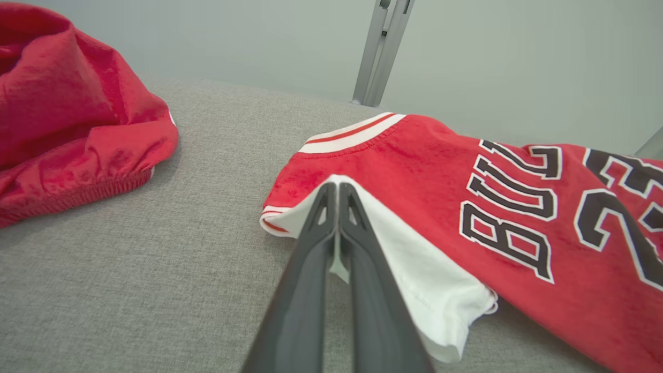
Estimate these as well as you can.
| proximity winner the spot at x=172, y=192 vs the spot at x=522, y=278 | The spot at x=522, y=278. |
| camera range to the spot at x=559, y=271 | 16.6 centimetres. |
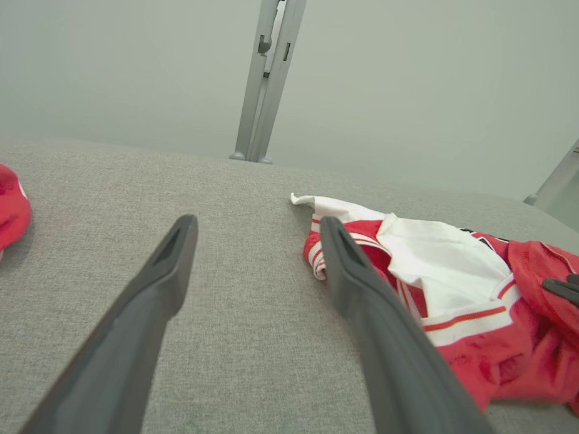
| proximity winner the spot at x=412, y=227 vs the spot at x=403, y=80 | The spot at x=412, y=227. |
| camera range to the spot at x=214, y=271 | 23.6 centimetres. |
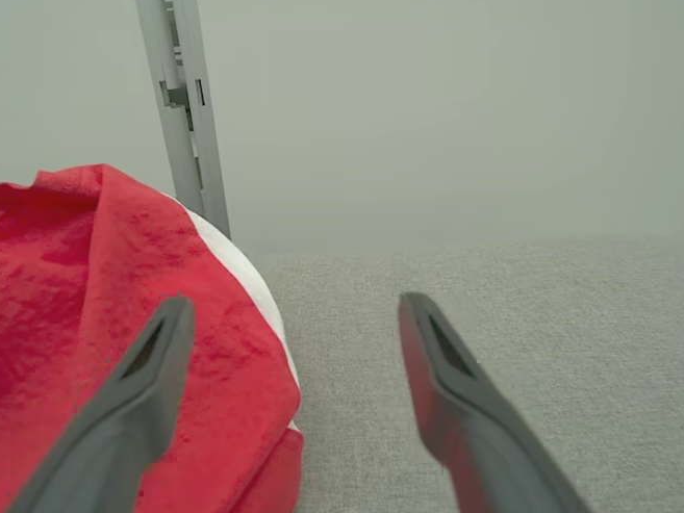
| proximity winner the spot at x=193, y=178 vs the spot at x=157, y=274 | The spot at x=157, y=274. |
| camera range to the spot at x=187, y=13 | 67.0 centimetres. |
